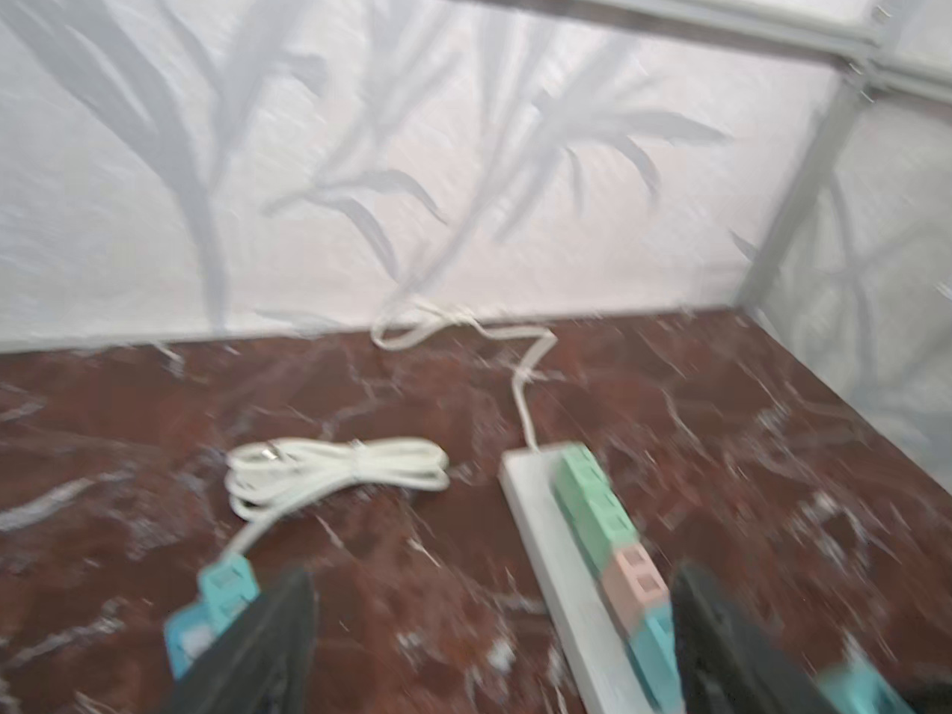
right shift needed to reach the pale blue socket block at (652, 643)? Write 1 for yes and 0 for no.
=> 1
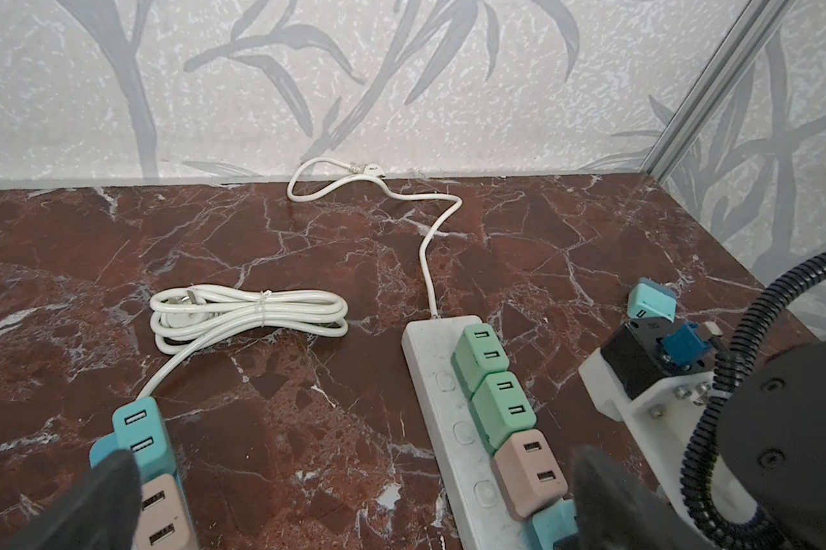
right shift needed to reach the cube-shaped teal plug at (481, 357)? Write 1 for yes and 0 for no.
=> 1
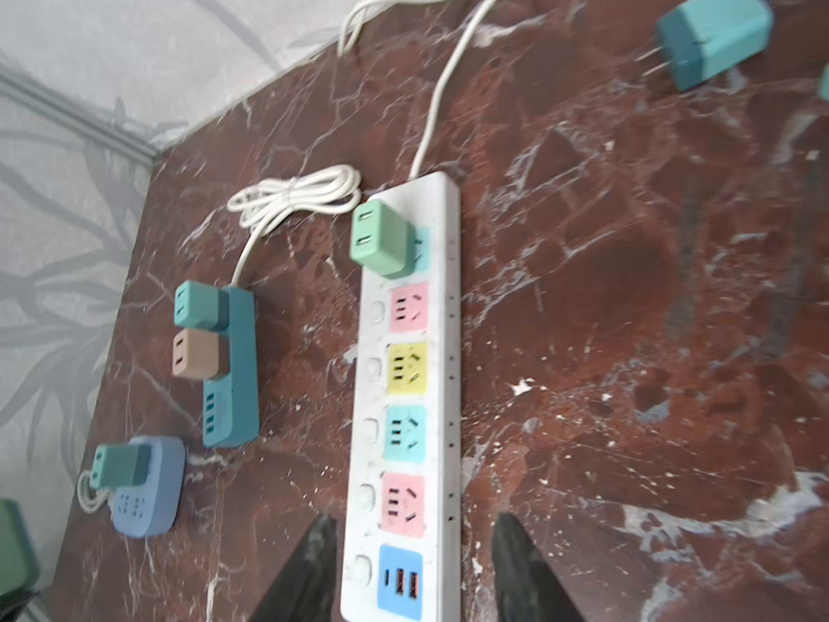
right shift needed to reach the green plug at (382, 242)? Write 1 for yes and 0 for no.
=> 0
